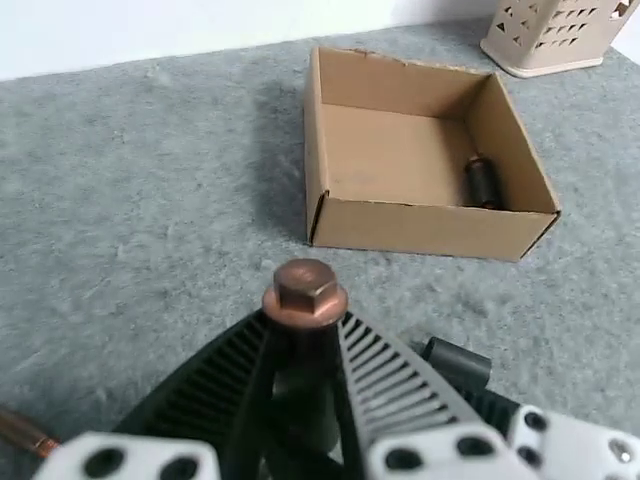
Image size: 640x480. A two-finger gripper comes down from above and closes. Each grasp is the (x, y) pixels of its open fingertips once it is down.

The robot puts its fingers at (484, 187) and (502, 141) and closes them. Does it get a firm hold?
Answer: No

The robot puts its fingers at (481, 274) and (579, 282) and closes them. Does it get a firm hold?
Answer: No

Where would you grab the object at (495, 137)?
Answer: [[292, 131], [330, 133]]

